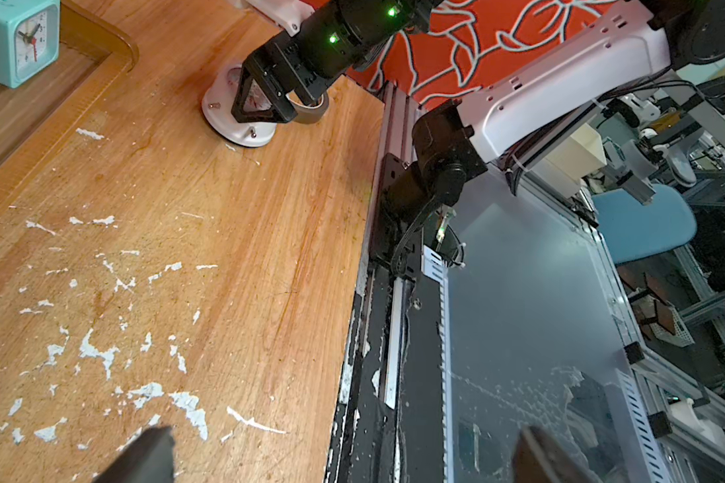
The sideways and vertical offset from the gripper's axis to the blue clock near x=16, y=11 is 24 cm left and 5 cm up.
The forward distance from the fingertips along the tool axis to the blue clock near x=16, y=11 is 29 cm.
